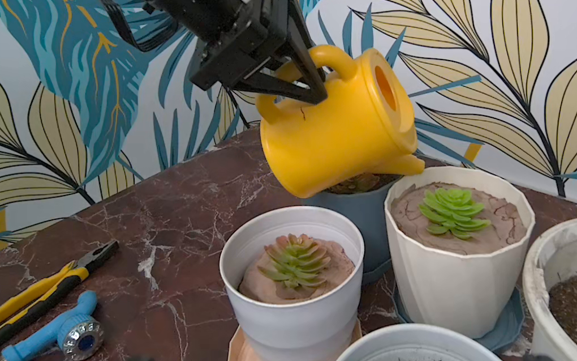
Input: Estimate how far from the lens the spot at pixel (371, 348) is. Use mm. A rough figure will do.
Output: 268 millimeters
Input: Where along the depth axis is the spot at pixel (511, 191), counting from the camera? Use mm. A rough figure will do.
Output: 362 millimeters
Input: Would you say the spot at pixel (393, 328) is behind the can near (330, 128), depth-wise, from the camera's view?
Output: No
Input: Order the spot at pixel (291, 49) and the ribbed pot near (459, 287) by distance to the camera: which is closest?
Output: The spot at pixel (291, 49)
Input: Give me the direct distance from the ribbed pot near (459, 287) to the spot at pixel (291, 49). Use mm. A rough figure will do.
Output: 230 millimeters
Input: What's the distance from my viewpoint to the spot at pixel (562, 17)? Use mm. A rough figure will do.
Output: 462 millimeters
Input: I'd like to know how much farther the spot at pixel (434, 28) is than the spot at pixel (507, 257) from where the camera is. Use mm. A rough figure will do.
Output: 303 millimeters
